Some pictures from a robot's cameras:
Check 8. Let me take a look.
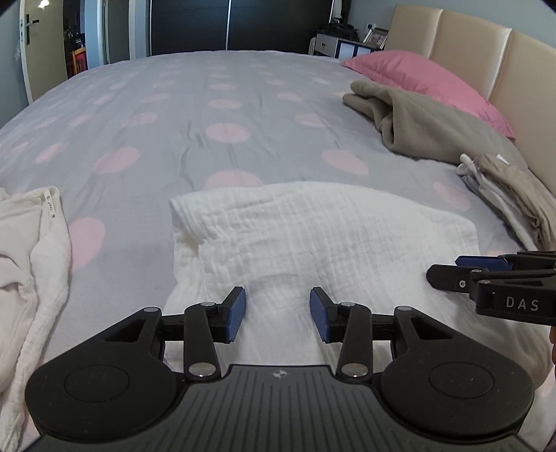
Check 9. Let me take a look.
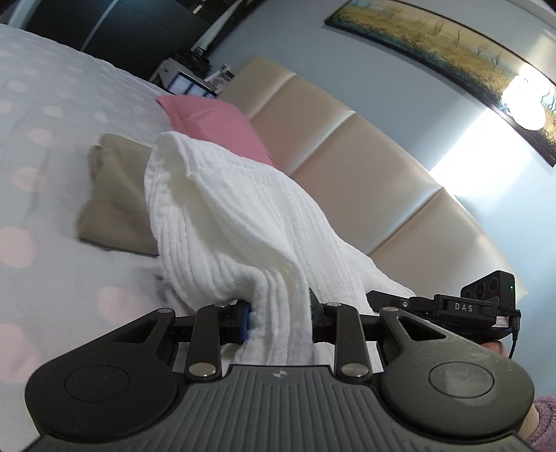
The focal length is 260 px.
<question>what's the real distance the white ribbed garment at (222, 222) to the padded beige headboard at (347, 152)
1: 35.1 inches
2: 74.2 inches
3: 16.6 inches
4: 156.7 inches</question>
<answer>1: 35.1 inches</answer>
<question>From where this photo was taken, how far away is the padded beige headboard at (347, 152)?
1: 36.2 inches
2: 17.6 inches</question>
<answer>1: 36.2 inches</answer>
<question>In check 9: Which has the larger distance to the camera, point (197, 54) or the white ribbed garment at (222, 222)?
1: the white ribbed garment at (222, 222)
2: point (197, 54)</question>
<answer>2: point (197, 54)</answer>
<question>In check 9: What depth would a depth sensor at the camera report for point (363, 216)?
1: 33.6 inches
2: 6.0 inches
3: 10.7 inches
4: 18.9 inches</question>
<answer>1: 33.6 inches</answer>
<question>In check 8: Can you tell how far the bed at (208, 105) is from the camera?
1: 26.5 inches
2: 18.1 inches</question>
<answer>2: 18.1 inches</answer>
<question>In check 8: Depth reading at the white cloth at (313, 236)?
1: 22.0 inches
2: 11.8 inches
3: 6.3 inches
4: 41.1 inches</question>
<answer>3: 6.3 inches</answer>
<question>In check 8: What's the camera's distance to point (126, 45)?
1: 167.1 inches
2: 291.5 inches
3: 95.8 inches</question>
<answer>3: 95.8 inches</answer>
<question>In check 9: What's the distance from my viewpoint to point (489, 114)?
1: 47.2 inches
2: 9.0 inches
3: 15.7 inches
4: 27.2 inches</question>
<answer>4: 27.2 inches</answer>
